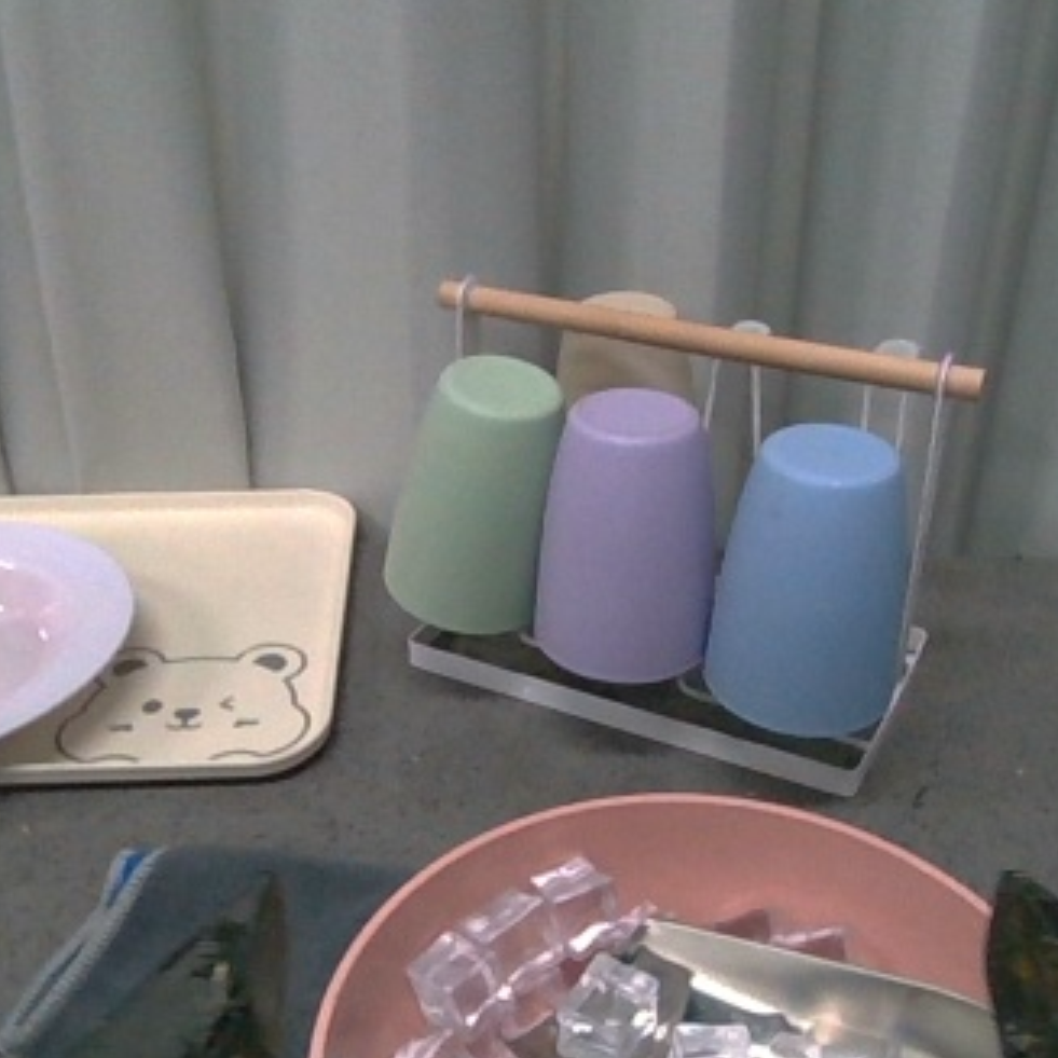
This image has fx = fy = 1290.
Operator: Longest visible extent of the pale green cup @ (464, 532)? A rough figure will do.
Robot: 0.12 metres
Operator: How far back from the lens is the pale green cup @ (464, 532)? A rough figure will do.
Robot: 0.56 metres
